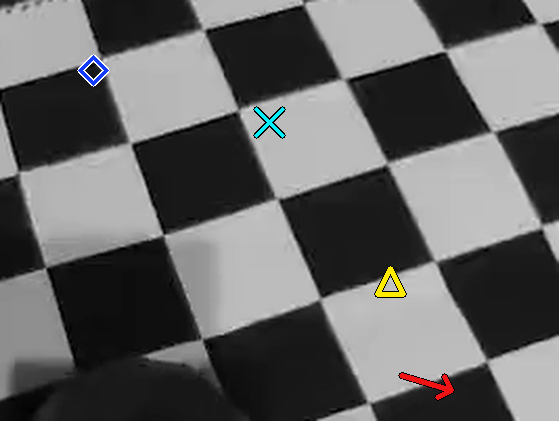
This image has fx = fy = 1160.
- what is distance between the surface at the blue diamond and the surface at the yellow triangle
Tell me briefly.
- 0.069 m or so.
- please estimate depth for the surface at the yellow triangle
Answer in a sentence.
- The surface at the yellow triangle sits about 0.187 m away.
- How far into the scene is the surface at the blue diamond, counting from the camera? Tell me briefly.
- Estimated at 0.210 m.
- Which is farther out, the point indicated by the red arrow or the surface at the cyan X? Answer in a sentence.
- I'd go with the surface at the cyan X.
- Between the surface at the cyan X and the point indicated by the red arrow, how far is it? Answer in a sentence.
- The distance is about 0.059 m.
